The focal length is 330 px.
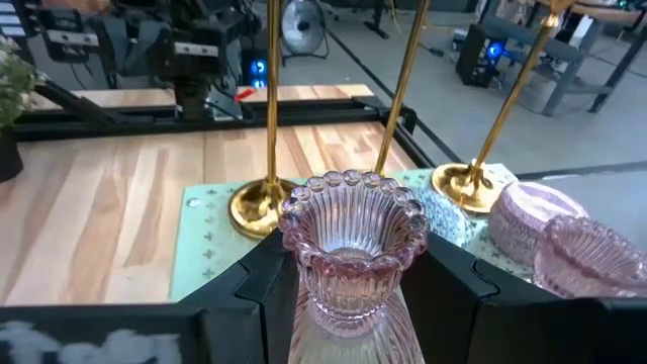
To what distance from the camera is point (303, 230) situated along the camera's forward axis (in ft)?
0.32

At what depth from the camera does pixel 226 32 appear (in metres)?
0.38

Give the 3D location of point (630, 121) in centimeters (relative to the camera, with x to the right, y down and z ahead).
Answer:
(275.0, -53.1, 292.3)

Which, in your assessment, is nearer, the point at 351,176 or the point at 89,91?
the point at 351,176

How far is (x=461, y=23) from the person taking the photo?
4.79m

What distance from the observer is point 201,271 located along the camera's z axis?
0.700ft

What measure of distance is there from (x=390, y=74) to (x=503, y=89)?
111.7 centimetres

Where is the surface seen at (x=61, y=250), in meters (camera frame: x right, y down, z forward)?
(-0.296, 0.078, 0.371)

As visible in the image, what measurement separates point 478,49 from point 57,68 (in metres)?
3.35

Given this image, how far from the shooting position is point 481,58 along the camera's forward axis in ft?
9.92

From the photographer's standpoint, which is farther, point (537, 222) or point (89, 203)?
point (89, 203)

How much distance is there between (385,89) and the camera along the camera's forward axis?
298.7cm

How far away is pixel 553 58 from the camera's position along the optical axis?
9.613 ft

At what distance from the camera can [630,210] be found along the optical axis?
1911mm

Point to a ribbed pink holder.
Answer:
(352, 252)

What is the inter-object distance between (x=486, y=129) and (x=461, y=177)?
2.53 metres

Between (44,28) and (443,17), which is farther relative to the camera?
(443,17)

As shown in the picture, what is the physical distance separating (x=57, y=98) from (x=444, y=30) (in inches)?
193.88
